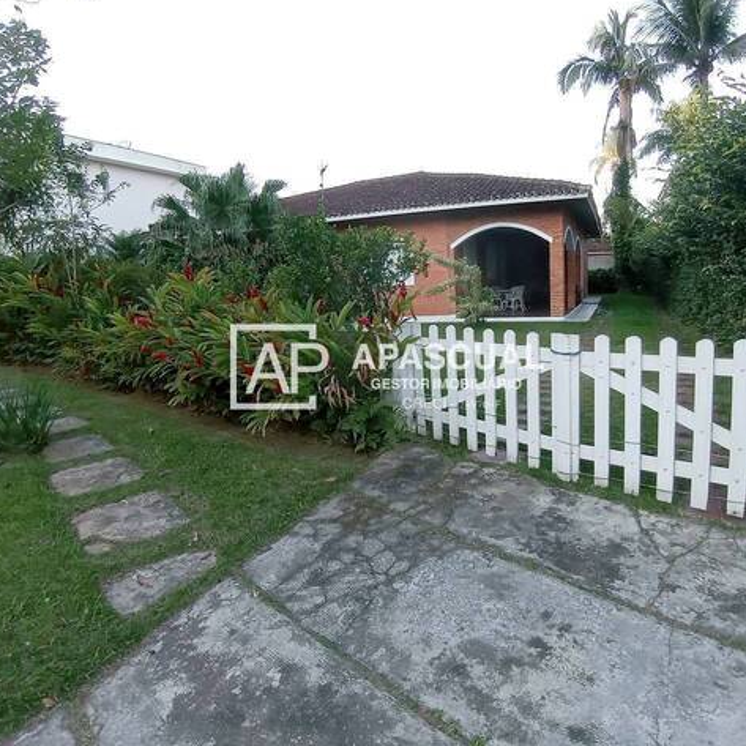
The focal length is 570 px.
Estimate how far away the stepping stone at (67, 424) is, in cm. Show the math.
Edge pixels: (50, 431), (88, 422)
Actual size ≈ 38.6 cm
Size in the image = √((88 - 50)² + (431 - 422)²) = 39 px
Depth = focal length × actual size / size in the image = 570 × 38.6 / 39 = 564.2 cm
